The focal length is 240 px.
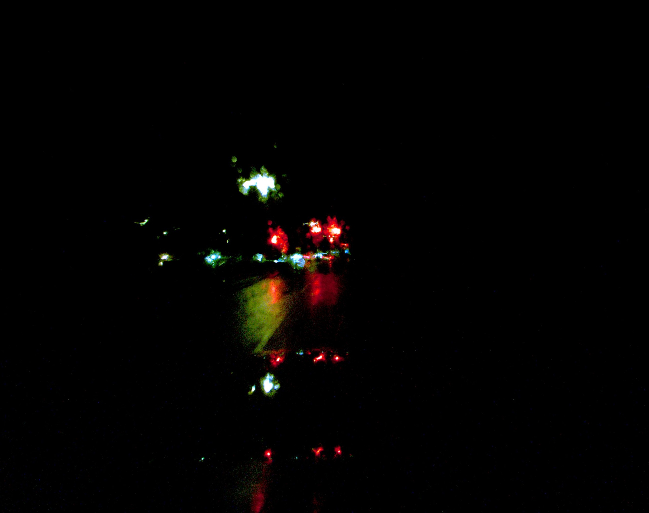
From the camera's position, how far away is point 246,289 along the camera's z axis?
10511 millimetres

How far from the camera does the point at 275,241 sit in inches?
1366

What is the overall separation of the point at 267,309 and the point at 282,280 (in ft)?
25.5

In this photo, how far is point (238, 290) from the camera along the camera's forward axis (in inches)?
410

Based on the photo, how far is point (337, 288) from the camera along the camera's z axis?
11.3 m

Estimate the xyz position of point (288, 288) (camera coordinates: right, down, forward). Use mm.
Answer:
(-1872, 1504, 11185)

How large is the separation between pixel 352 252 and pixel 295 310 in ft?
131

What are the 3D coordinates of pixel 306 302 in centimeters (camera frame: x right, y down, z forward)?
(-72, 149, 766)

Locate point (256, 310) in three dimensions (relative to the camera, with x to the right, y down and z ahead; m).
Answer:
(-2.04, 1.52, 6.77)

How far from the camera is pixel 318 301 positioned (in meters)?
7.92

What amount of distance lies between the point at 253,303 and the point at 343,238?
130 ft

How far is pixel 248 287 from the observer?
11410 millimetres

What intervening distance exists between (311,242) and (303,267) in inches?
240

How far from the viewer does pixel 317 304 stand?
7494mm

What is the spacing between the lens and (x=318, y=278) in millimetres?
15740

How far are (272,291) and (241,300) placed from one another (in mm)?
1846

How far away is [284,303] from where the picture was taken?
754 cm
